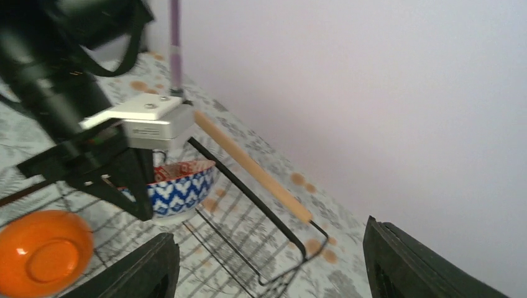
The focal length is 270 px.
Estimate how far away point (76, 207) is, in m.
0.467
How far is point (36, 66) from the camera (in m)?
0.194
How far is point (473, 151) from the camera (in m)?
0.459
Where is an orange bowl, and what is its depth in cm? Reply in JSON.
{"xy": [46, 240], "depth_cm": 33.4}
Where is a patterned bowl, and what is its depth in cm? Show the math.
Position in the image: (180, 189)
Endpoints: (150, 197), (212, 187)
Apparent size = √((212 - 150)² + (197 - 187)²) = 63 px
True size ≈ 6.8 cm
Distance from the camera = focal length × true size / apparent size = 270 × 6.8 / 63 = 29.1 cm
